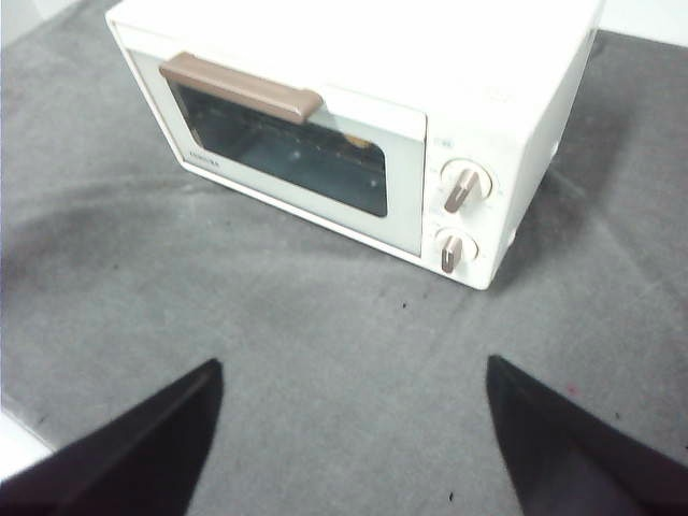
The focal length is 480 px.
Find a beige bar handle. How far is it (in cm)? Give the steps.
Pixel: (292, 104)
Opposite edges: (235, 103), (244, 73)
Size in the image = √((244 - 235)² + (103 - 73)²) = 31 px
Actual size ≈ 2.4 cm
Distance from the camera = focal length · actual size / size in the image = 480 · 2.4 / 31 = 37.2 cm
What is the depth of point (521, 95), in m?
0.31
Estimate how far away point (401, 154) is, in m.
0.35
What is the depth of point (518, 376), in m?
0.11
